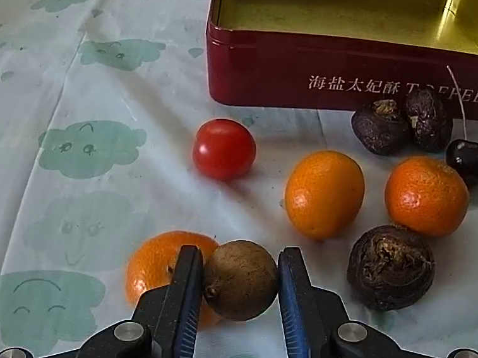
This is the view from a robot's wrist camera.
Q1. If you moved straight from the lens to each object at the same pace, which trip, to the brown fruit at (241, 275) or the red tomato at (223, 152), would be quicker?
A1. the brown fruit

Q2. Comparing closeness to the camera, which of these claims is accurate: the brown fruit at (241, 275) is nearer or the red tomato at (223, 152) is nearer?
A2. the brown fruit is nearer

